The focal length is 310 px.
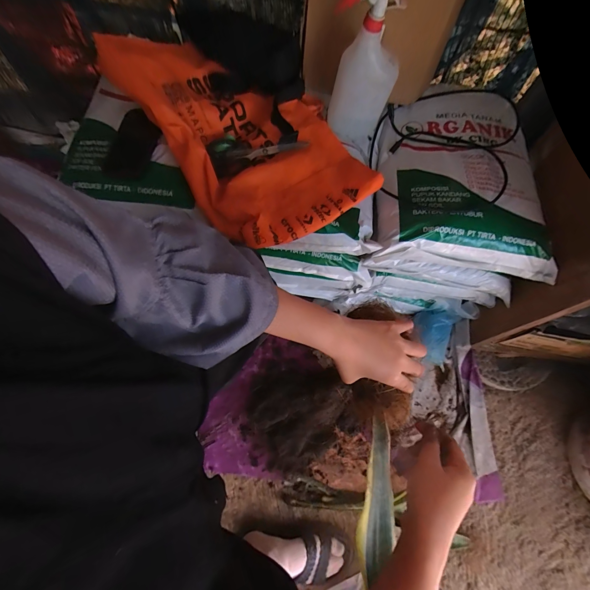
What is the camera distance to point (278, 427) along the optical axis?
70.5 cm

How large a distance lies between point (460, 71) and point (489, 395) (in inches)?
30.54

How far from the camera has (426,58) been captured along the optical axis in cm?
55.1

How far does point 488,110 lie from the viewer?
648mm

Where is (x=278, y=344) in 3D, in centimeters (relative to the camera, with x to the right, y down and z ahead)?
(-4.3, 12.8, 78.7)

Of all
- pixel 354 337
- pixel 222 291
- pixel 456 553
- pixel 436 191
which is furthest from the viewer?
pixel 456 553

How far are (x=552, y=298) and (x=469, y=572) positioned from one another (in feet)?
1.942

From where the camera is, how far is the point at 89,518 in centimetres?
16.9

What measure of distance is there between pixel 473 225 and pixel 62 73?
1.136 meters

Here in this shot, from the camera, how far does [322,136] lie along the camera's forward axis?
1.885ft

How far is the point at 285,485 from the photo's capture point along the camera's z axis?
0.684 metres

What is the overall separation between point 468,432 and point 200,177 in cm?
82.9

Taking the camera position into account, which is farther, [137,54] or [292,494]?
[292,494]

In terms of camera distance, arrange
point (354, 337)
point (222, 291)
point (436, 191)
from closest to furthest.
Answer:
point (222, 291) → point (354, 337) → point (436, 191)

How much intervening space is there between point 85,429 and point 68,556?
0.190 feet

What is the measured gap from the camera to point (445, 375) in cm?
80.1

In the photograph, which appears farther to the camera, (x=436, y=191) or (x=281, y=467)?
(x=281, y=467)

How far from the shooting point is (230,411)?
2.408 feet

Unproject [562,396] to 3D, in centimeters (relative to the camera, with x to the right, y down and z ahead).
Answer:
(69.3, 26.3, 79.1)

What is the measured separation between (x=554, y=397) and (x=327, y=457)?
61.4 centimetres

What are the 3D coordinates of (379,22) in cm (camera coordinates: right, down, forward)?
(12.6, -40.8, 45.7)

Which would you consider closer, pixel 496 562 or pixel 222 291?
pixel 222 291

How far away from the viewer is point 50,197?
20.8cm
